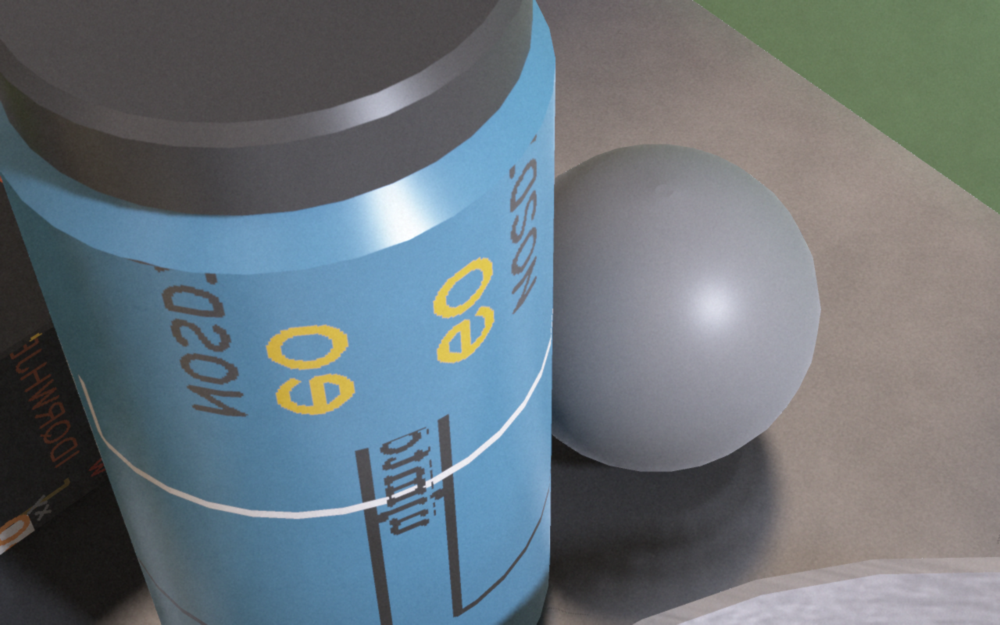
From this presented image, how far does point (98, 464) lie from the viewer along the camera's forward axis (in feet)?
1.072

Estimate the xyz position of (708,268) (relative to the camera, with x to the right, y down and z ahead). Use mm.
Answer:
(39, -8, 286)

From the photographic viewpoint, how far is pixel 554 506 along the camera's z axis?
326 mm

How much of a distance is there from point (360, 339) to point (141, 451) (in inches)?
1.84

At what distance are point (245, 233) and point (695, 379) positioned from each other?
122mm

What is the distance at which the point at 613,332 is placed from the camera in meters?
0.286

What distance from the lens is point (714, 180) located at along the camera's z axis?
29.7 centimetres

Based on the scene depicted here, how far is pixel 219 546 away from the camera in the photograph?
0.238 meters

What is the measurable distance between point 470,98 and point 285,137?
2.5 cm

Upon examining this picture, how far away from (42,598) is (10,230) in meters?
0.075

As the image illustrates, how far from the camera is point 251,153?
0.178m

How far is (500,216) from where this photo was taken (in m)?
0.204

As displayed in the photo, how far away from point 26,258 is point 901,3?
0.660m

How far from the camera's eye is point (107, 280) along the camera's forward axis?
197 millimetres

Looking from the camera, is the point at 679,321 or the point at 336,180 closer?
the point at 336,180

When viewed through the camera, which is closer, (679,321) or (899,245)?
(679,321)

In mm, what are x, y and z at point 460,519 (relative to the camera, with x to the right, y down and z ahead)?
(-6, 33, 244)

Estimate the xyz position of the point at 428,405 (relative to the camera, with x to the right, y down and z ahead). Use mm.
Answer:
(-10, 13, 218)

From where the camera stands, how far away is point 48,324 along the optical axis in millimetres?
294

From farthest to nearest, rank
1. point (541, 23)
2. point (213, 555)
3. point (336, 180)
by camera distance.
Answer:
1. point (213, 555)
2. point (541, 23)
3. point (336, 180)

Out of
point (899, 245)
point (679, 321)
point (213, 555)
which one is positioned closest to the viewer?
point (213, 555)

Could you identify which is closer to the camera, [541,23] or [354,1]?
[354,1]

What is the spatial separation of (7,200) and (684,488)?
153 millimetres
